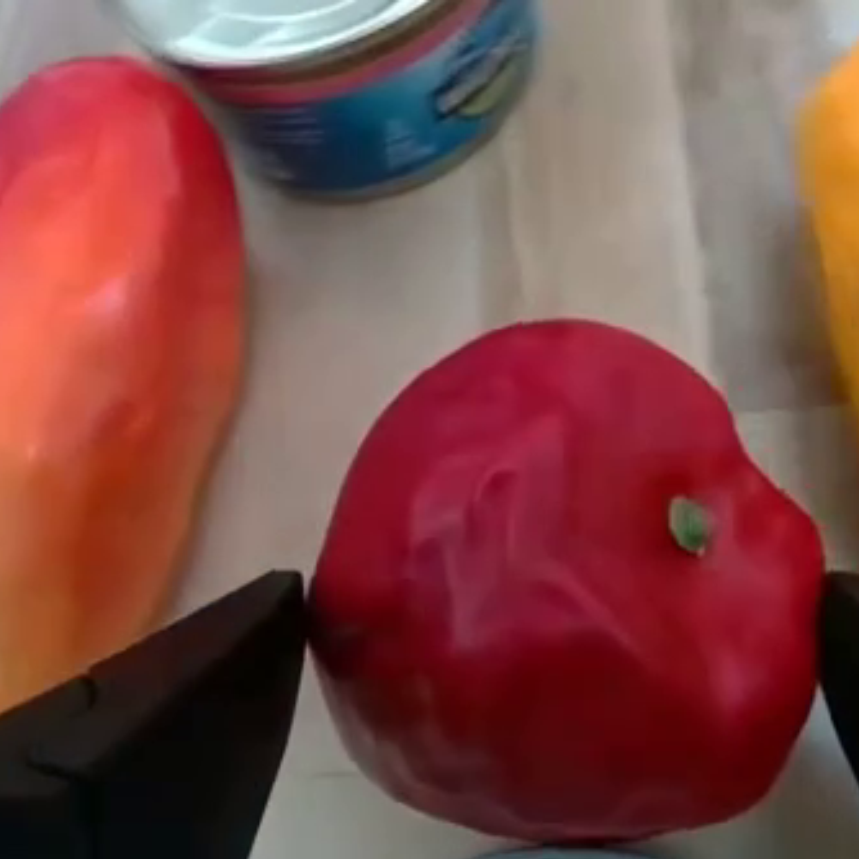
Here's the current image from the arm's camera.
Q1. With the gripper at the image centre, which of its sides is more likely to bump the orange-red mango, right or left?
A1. left

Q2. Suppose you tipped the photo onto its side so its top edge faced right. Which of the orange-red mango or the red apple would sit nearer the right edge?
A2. the orange-red mango

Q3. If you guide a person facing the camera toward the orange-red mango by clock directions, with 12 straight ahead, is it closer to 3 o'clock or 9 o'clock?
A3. 3 o'clock

